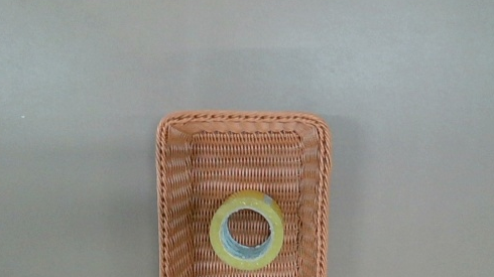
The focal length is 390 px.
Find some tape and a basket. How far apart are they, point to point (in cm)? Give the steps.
Tape: pixel (247, 258), depth ≈ 58.6 cm
Basket: pixel (214, 154), depth ≈ 60.0 cm
Difference in the image plane ≈ 16.5 cm
Depth difference = 60.0 - 58.6 = 1.4 cm
Straight-line distance = √(difference in the image plane² + depth difference²) = √(16.5² + 1.4²) = 16.6 cm
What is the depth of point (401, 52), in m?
0.58
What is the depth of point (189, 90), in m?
0.59
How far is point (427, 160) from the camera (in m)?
0.60
